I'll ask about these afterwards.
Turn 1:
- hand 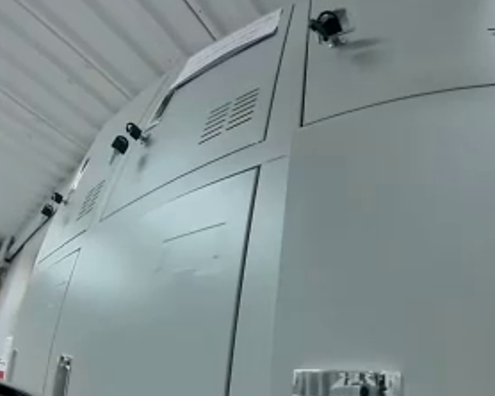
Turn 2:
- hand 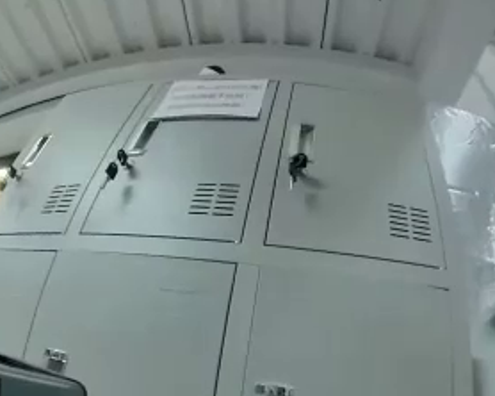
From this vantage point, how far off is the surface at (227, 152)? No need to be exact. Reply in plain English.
I'd estimate 0.46 m.

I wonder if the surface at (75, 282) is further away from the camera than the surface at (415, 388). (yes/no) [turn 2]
Yes

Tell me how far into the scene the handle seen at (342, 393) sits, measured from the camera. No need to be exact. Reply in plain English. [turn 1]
Roughly 0.08 m from the viewpoint.

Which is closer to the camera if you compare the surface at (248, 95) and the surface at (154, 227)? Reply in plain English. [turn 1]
The surface at (154, 227) is the nearer one.

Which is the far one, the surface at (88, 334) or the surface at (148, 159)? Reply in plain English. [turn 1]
The surface at (148, 159) is more distant.

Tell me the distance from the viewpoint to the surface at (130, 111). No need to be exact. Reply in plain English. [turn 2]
Looks like 0.58 m.

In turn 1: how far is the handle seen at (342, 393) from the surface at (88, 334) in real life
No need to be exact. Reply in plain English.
0.24 m or so.

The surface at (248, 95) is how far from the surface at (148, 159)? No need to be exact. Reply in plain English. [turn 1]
~0.15 m

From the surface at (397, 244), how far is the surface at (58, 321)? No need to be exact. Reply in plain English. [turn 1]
~0.37 m

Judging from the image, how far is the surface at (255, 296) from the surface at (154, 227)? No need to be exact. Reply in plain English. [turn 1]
I'd say 0.14 m.

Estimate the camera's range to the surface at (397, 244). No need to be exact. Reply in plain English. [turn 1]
I'd estimate 0.11 m.

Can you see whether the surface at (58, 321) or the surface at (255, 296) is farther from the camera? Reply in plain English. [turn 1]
The farther one is the surface at (58, 321).

